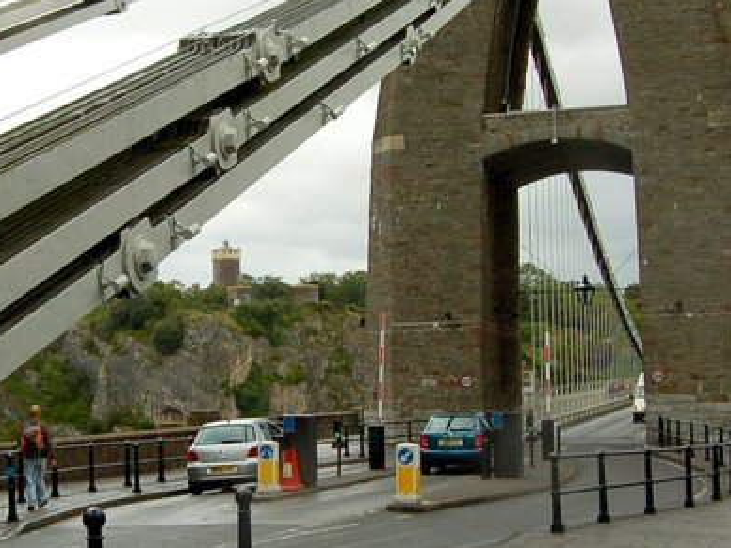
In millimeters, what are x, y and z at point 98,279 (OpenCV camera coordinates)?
(-944, 20, 5383)

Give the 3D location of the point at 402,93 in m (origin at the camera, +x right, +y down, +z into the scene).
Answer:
(0.99, -4.97, 42.50)

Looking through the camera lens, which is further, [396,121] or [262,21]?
[396,121]

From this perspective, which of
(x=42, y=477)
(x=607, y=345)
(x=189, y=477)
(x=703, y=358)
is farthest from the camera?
(x=607, y=345)

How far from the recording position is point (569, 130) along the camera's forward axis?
4210cm

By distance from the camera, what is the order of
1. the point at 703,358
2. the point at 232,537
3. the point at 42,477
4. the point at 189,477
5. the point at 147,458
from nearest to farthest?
the point at 232,537, the point at 42,477, the point at 189,477, the point at 147,458, the point at 703,358

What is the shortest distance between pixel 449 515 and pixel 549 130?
23.8m

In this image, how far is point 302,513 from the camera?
2002 cm

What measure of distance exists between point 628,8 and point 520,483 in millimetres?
21065

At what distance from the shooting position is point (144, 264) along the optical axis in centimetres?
566

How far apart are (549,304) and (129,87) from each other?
171ft

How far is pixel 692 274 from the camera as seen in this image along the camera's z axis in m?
40.8

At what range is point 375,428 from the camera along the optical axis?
1113 inches

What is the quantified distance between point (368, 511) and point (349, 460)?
12.3 meters

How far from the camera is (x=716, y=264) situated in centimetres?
4044

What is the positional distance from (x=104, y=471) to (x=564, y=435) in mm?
23455

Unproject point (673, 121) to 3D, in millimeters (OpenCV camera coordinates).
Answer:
(8086, -4020, 41262)

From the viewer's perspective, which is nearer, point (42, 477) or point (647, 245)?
point (42, 477)

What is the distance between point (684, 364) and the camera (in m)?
40.4

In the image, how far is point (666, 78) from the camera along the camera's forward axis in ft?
136

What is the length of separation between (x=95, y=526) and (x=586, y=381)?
59426mm

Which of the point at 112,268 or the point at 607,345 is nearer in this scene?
the point at 112,268

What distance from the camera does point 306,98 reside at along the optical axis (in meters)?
7.76
